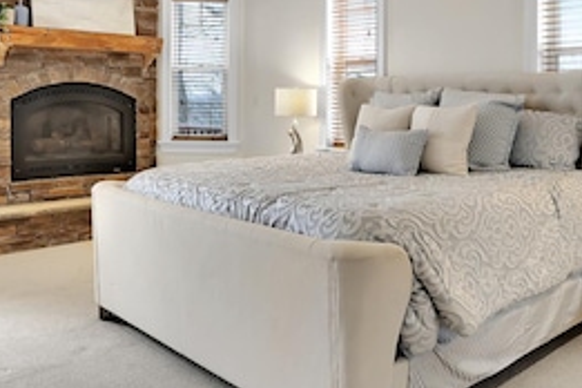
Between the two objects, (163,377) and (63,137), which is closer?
(163,377)

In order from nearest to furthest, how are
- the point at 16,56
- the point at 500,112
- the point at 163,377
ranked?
the point at 163,377, the point at 500,112, the point at 16,56

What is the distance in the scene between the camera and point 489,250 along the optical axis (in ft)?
8.70

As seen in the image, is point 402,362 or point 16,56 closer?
point 402,362

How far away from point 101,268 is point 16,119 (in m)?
2.58

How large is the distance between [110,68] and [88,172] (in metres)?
1.01

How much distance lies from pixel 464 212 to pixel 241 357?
1083 mm

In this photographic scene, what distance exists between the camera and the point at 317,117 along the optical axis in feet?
18.9

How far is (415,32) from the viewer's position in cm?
484

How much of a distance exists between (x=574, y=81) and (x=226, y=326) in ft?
8.32

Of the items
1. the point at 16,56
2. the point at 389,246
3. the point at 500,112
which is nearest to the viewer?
the point at 389,246

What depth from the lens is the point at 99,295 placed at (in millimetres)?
3848

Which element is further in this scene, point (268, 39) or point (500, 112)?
point (268, 39)

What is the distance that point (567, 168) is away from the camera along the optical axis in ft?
11.7

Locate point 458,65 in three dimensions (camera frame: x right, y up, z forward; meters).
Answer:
(1.23, 0.94, 4.56)

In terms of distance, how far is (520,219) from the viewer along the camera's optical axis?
9.41ft

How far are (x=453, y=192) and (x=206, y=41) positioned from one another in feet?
13.8

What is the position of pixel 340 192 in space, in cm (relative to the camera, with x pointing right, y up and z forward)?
(23, 2, 289)

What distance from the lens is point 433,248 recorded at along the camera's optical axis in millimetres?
2403

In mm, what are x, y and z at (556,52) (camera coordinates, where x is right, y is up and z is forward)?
(1731, 925, 4017)

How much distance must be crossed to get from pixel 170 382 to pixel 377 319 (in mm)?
1238

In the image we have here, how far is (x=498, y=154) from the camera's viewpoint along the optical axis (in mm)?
3615

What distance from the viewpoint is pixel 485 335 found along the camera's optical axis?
271 centimetres
